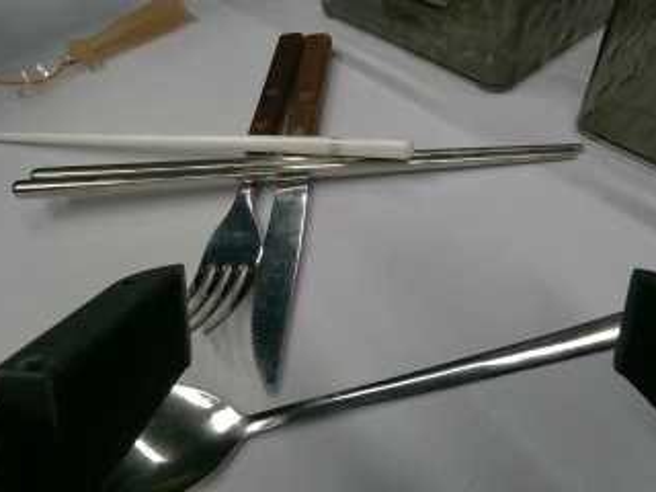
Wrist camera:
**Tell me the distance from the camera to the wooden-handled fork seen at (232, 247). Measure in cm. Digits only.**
17.7

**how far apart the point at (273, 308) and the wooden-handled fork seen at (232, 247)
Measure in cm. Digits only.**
3.5

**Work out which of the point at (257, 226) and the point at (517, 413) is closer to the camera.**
point at (517, 413)

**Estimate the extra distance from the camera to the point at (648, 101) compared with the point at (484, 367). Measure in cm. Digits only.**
2.8

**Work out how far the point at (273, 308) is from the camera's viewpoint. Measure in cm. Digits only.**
15.6

